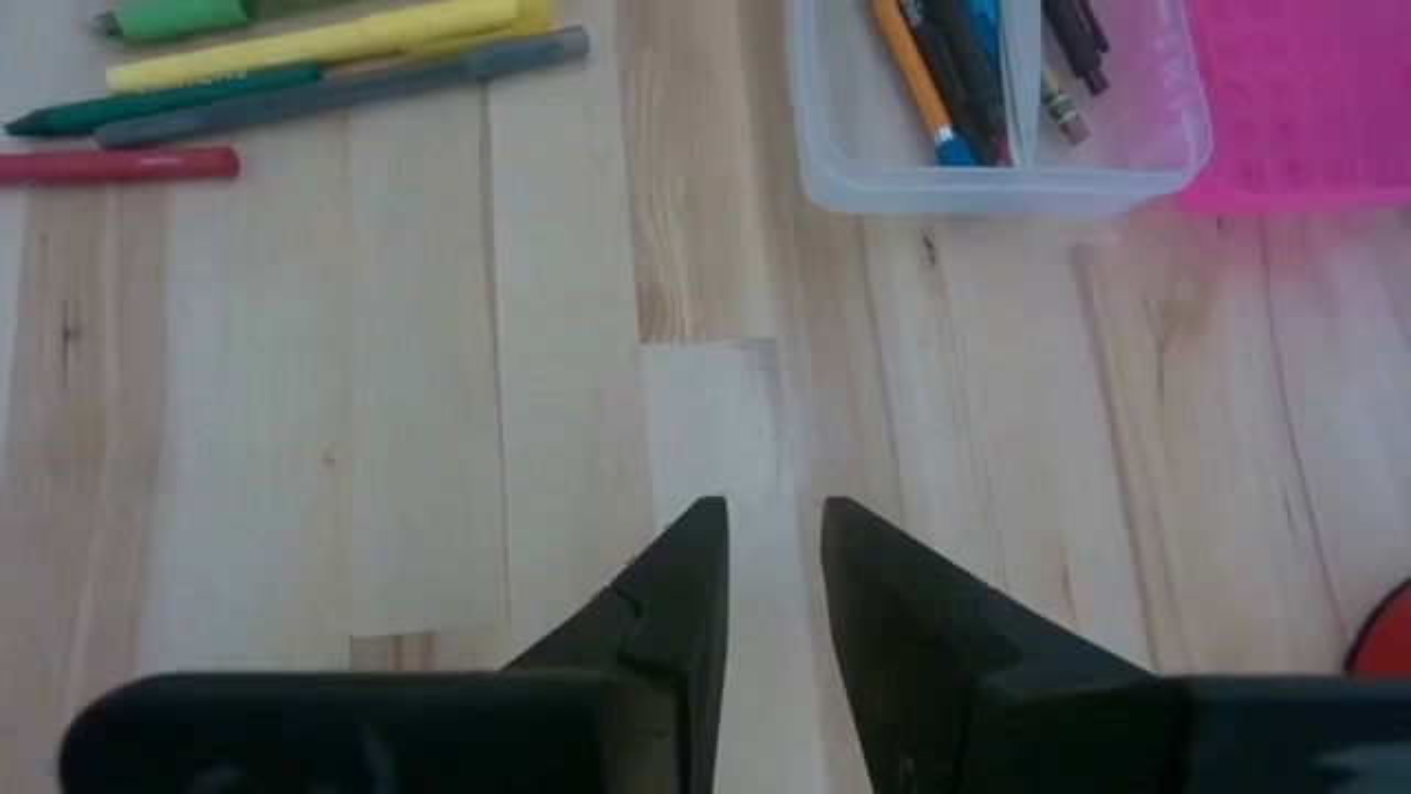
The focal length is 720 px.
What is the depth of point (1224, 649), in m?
0.233
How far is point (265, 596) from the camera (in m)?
0.197
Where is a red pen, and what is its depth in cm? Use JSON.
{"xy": [148, 164], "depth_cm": 21.2}
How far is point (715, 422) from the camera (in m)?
0.225
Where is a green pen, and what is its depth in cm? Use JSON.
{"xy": [67, 120], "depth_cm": 21.1}
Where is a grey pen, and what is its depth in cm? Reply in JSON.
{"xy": [512, 56], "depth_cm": 23.6}
